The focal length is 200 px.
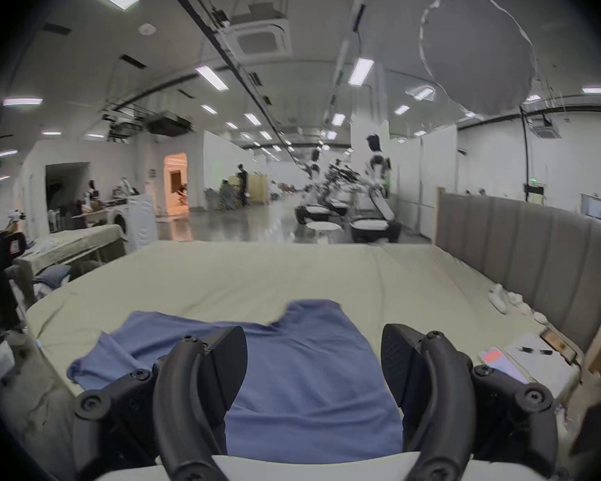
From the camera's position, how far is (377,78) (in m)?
4.76

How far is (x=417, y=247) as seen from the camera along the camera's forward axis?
106.8 centimetres

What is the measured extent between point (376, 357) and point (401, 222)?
13.534ft

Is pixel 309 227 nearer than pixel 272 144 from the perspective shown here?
Yes

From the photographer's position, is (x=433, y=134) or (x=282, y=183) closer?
(x=433, y=134)

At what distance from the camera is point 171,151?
6.32m

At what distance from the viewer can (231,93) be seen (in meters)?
6.39

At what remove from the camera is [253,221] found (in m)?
4.87

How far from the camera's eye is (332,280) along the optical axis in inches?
27.60

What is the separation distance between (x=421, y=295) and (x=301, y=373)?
1.549 ft

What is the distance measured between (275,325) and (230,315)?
132 millimetres

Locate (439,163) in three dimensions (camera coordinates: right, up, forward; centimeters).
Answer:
(206.3, 117.3, 234.1)

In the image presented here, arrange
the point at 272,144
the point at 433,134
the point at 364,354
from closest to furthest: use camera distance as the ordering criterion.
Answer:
the point at 364,354
the point at 433,134
the point at 272,144

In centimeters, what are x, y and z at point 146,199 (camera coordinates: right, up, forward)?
(-228.7, 61.2, 233.7)

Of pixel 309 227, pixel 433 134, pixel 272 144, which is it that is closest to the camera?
pixel 309 227

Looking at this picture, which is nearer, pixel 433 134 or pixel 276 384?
pixel 276 384

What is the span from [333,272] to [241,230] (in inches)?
139.06

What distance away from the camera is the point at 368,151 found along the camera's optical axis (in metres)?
5.55

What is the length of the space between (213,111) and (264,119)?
2425 mm

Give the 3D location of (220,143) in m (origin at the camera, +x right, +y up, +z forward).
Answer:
(-3.401, 4.055, 7.259)

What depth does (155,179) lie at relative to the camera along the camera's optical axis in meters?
6.44

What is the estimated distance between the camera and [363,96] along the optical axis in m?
5.05

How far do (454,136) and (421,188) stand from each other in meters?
1.23
